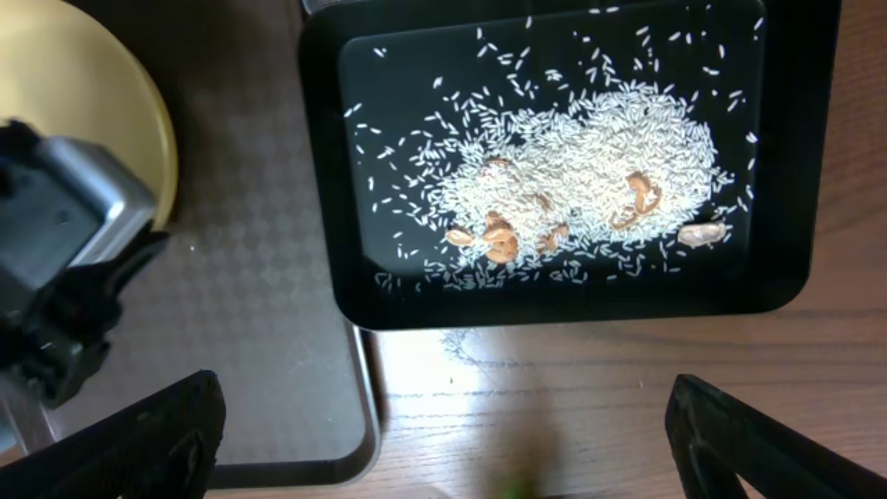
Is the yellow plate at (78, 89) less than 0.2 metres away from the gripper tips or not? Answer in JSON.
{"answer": false}
